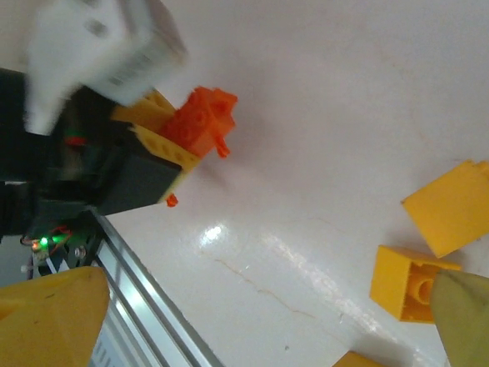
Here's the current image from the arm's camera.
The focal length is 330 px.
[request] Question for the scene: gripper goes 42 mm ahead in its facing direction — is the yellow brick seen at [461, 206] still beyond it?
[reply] Yes
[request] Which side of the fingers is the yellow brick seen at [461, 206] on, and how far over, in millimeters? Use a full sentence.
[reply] To be in line with the yellow brick seen at [461, 206], the fingertips should slide 89 mm right.
